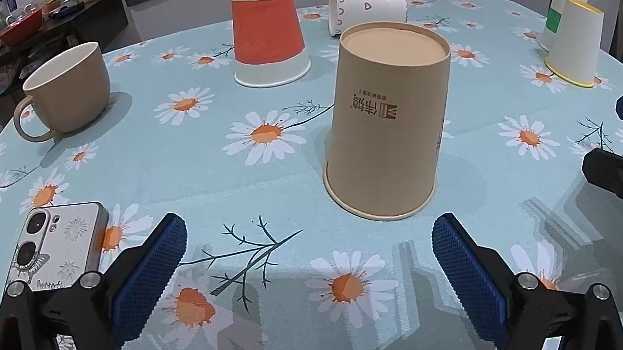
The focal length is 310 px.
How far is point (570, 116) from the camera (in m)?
0.209
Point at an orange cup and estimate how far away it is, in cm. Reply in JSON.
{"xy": [267, 39], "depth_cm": 26.0}
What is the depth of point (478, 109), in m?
0.228
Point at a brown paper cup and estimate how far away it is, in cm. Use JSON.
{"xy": [386, 125], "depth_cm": 12.7}
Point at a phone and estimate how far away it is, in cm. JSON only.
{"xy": [57, 244], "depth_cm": 13.4}
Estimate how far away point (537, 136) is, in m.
0.194
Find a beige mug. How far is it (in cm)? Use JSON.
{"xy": [67, 88], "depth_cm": 22.0}
